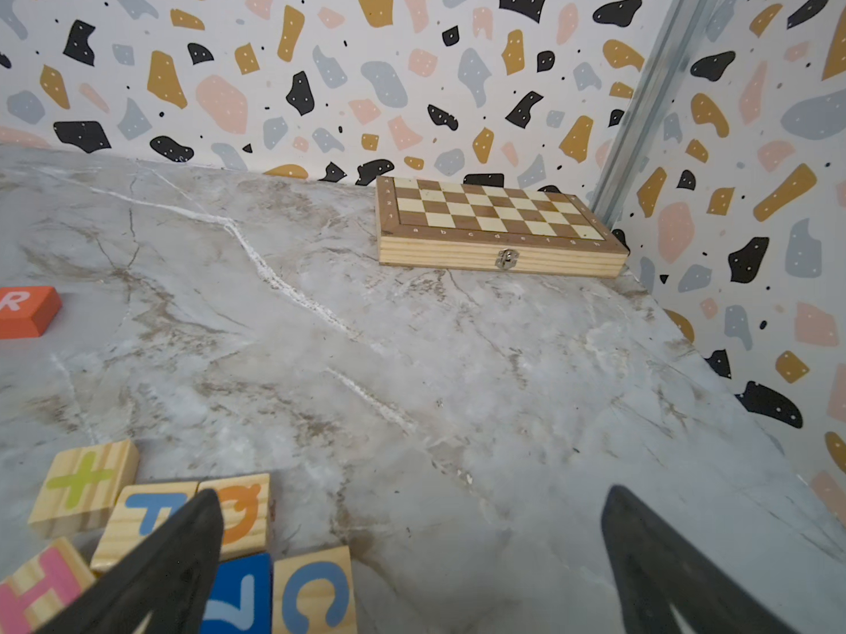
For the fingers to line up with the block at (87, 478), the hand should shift 14 cm left.
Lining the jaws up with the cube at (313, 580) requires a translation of 4 cm left and 7 cm down.
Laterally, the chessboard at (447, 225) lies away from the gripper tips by 3 cm right.
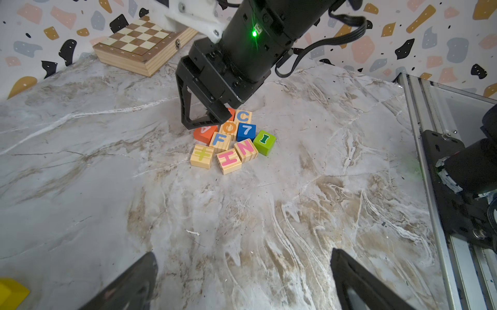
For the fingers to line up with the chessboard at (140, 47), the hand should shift 22 cm left.
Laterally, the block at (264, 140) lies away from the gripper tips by 3 cm right.
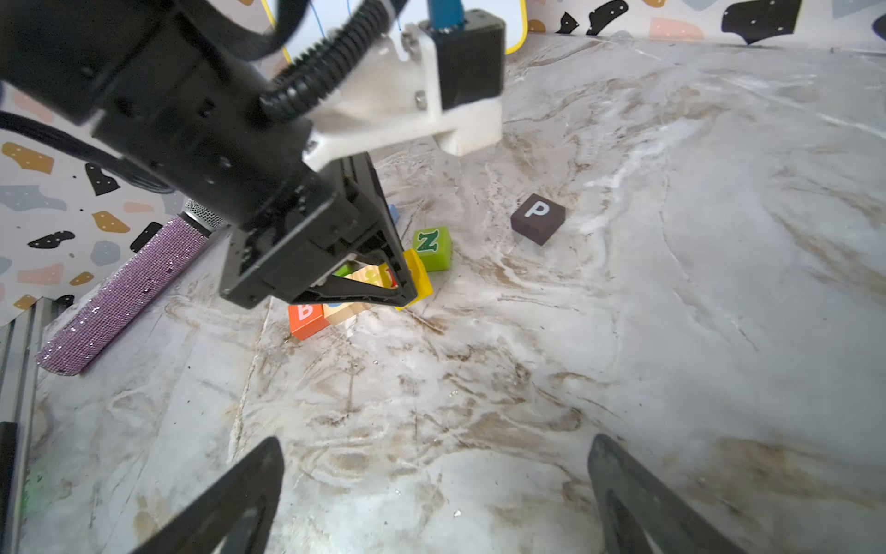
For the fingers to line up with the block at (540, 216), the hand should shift 8 cm right.
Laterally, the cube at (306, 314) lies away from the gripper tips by 11 cm left.
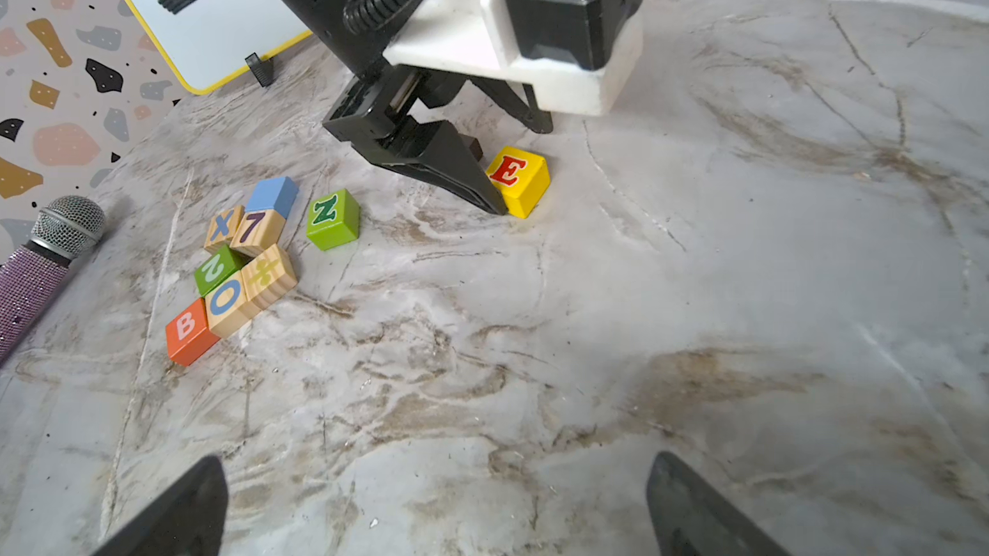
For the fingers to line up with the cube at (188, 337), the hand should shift 16 cm left.
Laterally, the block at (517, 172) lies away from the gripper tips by 4 cm right.
